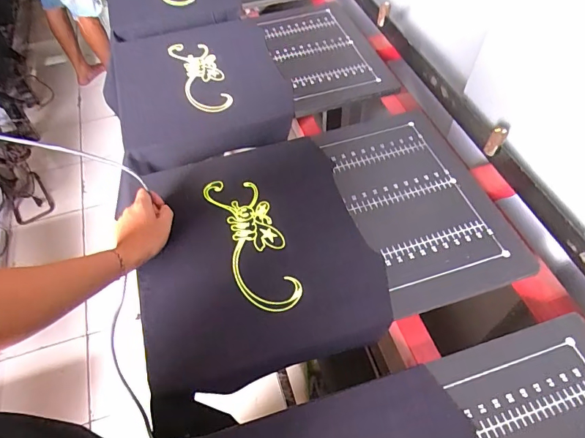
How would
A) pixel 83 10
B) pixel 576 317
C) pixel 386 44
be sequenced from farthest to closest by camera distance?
pixel 83 10
pixel 386 44
pixel 576 317

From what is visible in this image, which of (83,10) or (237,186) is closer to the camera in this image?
(237,186)

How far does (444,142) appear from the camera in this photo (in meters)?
0.854

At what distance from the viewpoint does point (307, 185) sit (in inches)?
30.44

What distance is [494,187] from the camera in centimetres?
78.9

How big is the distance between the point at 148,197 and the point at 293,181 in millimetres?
261

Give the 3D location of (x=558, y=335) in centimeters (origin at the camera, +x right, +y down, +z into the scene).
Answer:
(36.9, 16.3, 58.1)

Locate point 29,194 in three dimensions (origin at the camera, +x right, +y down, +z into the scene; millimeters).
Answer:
(-1295, -123, 2059)

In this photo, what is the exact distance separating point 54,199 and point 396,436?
2.202 metres

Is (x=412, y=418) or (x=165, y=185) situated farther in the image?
(x=165, y=185)

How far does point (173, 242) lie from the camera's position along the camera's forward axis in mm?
692

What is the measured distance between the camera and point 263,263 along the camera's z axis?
67.9cm

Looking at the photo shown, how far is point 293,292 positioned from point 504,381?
307 mm

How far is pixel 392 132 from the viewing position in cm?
84.5

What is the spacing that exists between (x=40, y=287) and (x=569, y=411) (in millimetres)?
674

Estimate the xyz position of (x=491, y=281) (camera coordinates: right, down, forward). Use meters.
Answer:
(0.306, 0.097, 0.643)

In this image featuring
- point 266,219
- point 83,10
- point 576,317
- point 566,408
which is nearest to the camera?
point 566,408

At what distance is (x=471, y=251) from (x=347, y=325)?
0.784 ft

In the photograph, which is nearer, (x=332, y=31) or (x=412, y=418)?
(x=412, y=418)

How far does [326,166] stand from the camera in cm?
78.6

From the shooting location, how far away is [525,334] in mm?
585

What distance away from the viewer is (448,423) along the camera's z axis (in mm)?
523

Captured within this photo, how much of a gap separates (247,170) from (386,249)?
307mm
